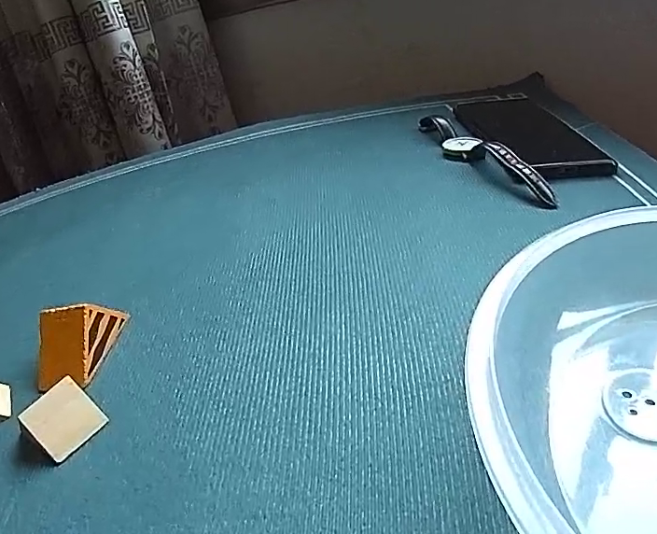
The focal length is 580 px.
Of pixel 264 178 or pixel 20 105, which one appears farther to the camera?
pixel 20 105

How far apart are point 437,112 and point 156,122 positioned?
1.360 ft

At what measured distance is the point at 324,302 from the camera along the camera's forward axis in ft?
0.889

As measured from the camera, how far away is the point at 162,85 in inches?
30.04

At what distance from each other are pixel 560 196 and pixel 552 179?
1.04 inches

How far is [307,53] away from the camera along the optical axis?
27.63 inches

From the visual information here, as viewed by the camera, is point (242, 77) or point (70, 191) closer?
point (70, 191)

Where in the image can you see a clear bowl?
[533,511]

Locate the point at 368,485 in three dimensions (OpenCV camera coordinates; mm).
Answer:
(14, 69, 174)

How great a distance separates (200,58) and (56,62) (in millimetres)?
207

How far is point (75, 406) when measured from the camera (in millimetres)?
220

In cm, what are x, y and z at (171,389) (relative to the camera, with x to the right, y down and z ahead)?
(-6.7, 5.2, 23.6)

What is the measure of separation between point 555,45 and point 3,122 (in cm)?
79.3

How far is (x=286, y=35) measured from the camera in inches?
27.77

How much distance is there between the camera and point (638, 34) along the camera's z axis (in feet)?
1.481

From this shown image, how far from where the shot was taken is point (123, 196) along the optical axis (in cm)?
47.5

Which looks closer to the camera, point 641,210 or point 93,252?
point 641,210

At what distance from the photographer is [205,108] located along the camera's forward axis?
79.4cm

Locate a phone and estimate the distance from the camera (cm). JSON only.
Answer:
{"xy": [533, 137], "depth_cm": 40.1}
